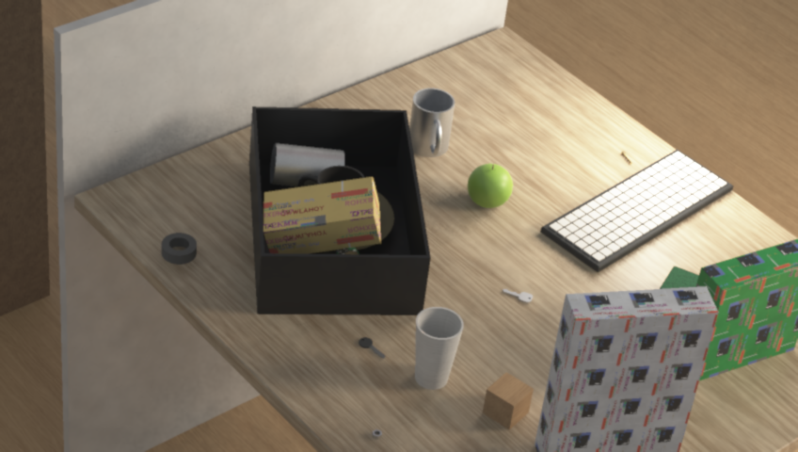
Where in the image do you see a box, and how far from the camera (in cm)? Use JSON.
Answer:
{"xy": [322, 217], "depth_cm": 287.4}

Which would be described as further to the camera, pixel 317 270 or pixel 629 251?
pixel 629 251

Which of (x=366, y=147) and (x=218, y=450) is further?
(x=218, y=450)

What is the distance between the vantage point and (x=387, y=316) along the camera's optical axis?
291.8 cm

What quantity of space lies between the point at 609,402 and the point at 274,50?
3.145 feet

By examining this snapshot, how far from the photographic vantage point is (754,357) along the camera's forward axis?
9.541 ft

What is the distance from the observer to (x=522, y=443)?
2.74 m

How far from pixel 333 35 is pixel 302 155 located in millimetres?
329

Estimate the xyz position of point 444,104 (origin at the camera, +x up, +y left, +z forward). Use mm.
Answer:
(213, -80, 3247)

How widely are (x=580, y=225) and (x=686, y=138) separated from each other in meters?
1.55

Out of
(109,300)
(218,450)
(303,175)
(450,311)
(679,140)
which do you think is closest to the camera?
(450,311)

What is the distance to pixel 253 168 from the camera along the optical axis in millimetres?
3044

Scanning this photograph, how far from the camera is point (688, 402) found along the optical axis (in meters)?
2.66

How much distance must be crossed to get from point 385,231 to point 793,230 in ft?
5.31

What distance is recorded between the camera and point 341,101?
3346 millimetres

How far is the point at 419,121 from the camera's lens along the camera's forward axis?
3.20 meters

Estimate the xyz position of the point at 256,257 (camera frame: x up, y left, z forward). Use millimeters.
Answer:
(-50, 225, 2933)

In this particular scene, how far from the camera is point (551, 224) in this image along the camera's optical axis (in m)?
3.11

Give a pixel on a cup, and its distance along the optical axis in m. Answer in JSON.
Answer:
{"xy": [436, 346], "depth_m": 2.733}
